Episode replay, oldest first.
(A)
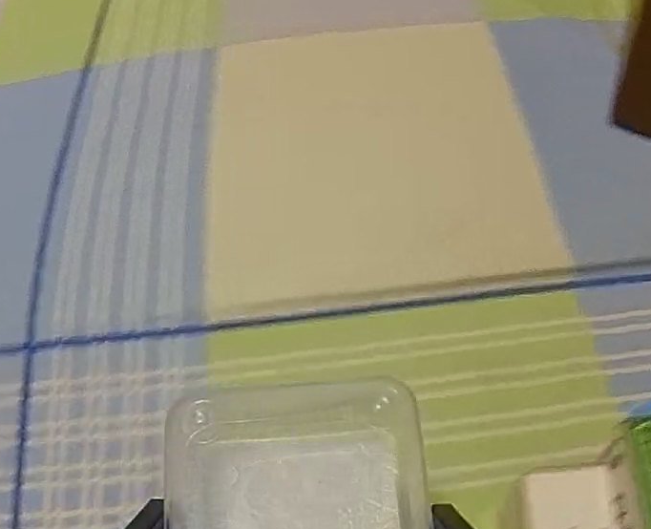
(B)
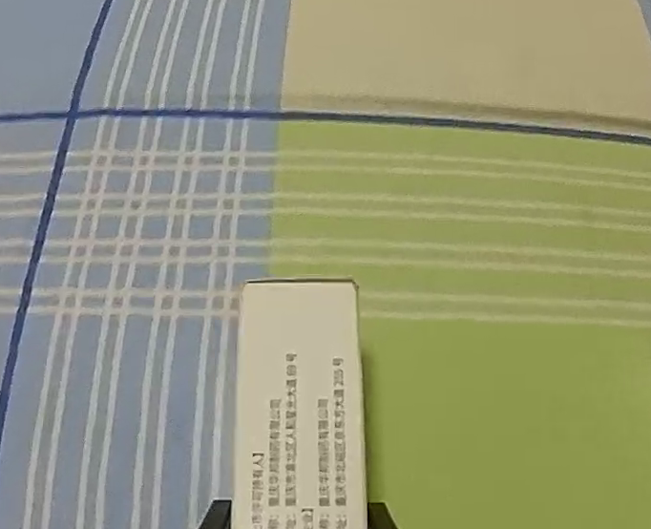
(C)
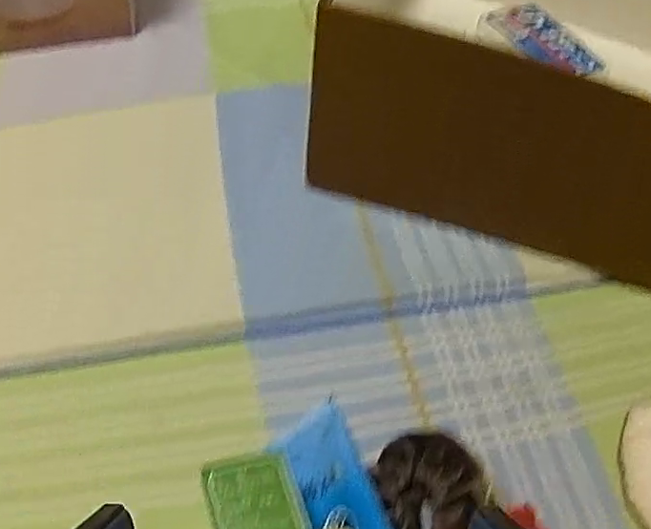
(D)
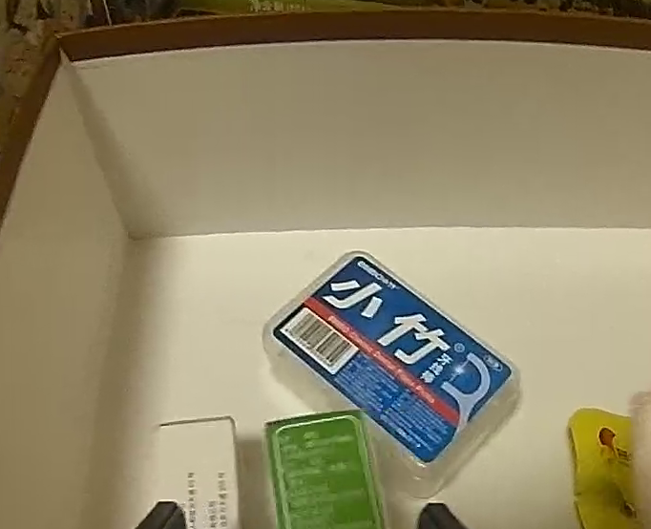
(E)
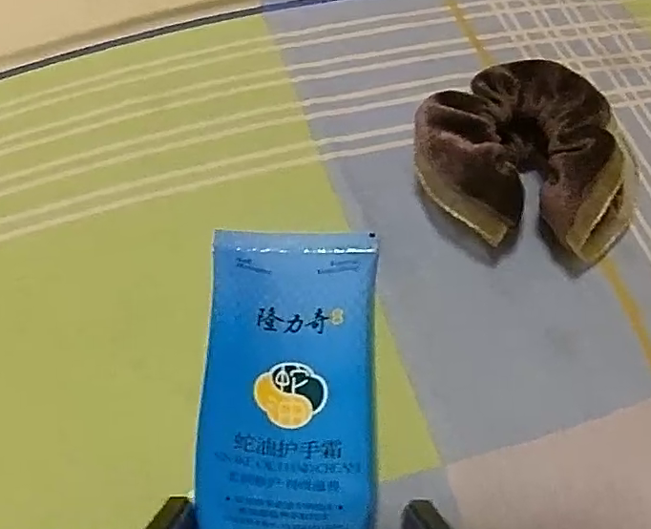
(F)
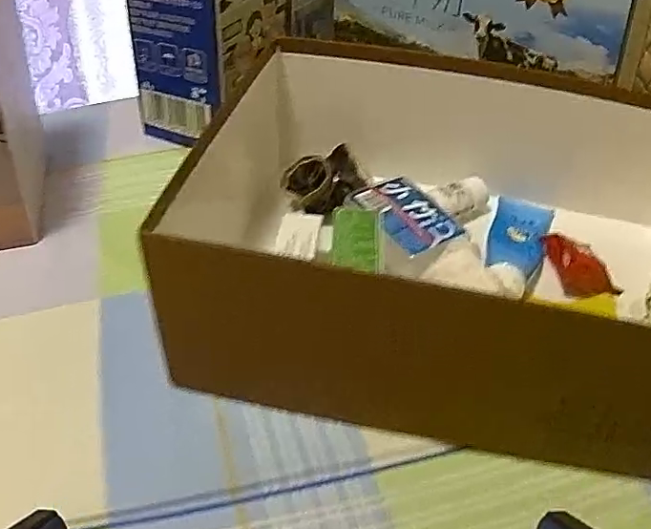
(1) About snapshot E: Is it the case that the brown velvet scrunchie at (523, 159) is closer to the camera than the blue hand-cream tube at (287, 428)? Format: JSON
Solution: {"estimate": false}
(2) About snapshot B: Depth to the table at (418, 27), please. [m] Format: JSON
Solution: {"estimate_m": 0.258}
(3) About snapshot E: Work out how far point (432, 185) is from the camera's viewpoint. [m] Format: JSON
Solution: {"estimate_m": 0.193}
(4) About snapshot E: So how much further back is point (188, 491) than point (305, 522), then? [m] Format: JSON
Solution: {"estimate_m": 0.024}
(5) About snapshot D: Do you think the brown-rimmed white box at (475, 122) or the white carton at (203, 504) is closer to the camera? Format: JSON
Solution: {"estimate": "white carton"}
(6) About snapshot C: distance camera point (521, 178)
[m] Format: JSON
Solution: {"estimate_m": 0.336}
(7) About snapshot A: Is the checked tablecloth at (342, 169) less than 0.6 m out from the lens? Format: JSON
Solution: {"estimate": true}
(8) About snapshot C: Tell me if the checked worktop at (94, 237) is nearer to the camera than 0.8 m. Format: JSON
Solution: {"estimate": true}
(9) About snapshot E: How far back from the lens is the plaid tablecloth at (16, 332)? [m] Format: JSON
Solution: {"estimate_m": 0.188}
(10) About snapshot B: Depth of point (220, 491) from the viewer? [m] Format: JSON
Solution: {"estimate_m": 0.171}
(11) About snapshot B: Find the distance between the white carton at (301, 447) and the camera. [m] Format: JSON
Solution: {"estimate_m": 0.134}
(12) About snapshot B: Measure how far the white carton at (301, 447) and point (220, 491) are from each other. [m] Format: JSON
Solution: {"estimate_m": 0.048}
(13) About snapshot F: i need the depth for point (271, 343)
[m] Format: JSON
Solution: {"estimate_m": 0.366}
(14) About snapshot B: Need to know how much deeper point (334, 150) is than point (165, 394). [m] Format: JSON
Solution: {"estimate_m": 0.044}
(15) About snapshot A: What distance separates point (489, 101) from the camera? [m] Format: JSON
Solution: {"estimate_m": 0.334}
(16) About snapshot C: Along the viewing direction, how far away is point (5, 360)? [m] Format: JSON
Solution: {"estimate_m": 0.312}
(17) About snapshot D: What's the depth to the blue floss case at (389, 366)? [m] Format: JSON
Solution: {"estimate_m": 0.245}
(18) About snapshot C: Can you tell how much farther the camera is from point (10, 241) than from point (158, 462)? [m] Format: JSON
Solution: {"estimate_m": 0.064}
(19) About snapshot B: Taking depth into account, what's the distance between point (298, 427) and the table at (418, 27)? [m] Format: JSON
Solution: {"estimate_m": 0.177}
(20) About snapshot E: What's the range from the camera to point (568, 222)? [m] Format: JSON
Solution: {"estimate_m": 0.182}
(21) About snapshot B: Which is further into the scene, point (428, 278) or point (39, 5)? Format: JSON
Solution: {"estimate": "point (39, 5)"}
